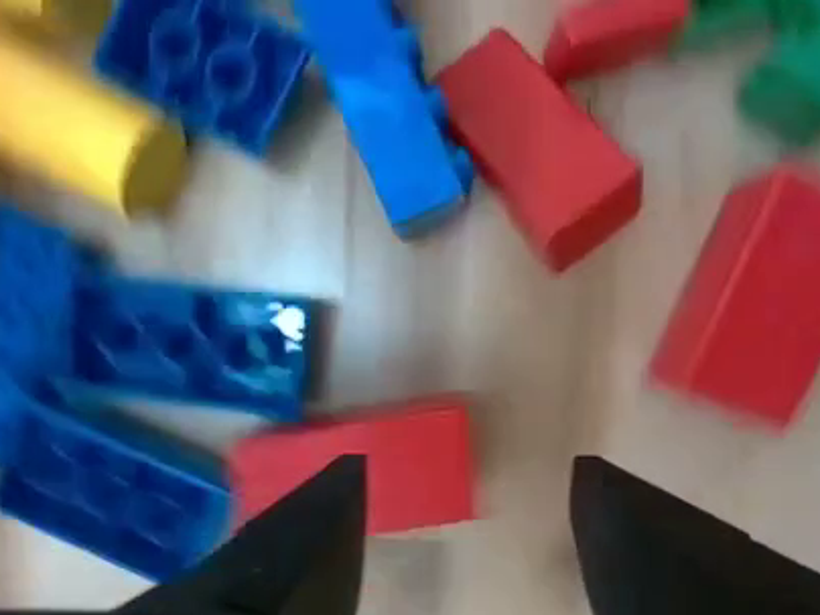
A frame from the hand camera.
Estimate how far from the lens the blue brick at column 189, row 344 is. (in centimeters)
approximately 17.4 cm
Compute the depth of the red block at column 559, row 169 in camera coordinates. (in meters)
approximately 0.164 m
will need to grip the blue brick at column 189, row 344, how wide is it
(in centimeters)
approximately 3.0 cm
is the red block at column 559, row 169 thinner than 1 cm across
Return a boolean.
false
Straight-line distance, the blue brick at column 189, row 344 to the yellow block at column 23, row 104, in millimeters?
approximately 71 mm
